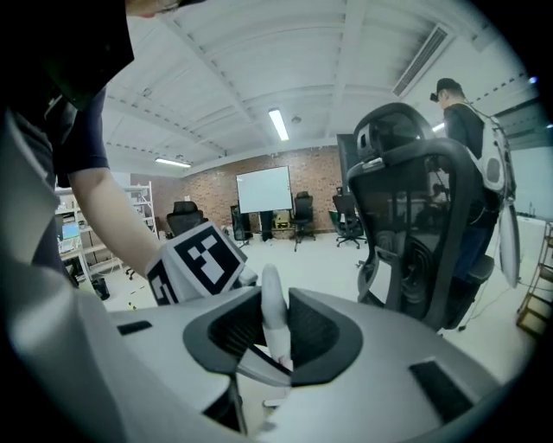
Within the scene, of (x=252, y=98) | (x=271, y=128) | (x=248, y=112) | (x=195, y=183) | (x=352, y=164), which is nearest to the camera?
(x=352, y=164)

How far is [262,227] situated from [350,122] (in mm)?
3510

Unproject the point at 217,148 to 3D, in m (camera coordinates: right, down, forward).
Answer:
(-1.783, -2.169, 3.527)

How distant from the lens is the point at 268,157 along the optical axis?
3737 millimetres

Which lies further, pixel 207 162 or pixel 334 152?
pixel 207 162

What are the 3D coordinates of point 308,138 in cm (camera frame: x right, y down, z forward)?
(93.9, -231.2, 336.0)

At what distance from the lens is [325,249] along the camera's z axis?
2465 mm

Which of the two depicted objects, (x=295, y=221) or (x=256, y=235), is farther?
(x=256, y=235)

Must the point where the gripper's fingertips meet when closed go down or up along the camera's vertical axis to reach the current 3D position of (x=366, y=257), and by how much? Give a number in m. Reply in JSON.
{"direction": "down", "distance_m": 0.565}

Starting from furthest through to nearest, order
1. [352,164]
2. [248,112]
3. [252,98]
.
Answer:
[248,112] > [252,98] > [352,164]

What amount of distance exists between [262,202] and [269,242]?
109.3 cm

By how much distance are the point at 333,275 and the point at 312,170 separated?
2.861 meters

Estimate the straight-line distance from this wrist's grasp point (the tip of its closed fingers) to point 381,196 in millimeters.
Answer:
525

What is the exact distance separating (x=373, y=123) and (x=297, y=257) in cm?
223.6

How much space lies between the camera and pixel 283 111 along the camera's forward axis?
7.595 ft

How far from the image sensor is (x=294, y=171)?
360.7 cm

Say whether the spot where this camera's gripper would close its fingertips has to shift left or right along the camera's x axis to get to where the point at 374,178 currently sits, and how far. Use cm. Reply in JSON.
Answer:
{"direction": "right", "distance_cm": 37.3}

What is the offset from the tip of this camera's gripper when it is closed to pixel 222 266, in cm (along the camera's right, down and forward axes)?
(-4.2, -0.9, 0.5)

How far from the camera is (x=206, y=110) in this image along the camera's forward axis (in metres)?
1.901

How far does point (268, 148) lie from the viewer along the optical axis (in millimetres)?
3662

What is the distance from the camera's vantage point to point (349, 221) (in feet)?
7.452

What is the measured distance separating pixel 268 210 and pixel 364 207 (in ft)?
7.692

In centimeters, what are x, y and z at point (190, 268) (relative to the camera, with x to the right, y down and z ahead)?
(-6.3, 3.7, 8.4)

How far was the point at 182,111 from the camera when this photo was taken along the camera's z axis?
1713mm

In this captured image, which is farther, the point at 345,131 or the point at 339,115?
the point at 345,131

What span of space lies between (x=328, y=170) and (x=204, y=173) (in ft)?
13.892

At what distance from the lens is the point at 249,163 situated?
389.4 centimetres
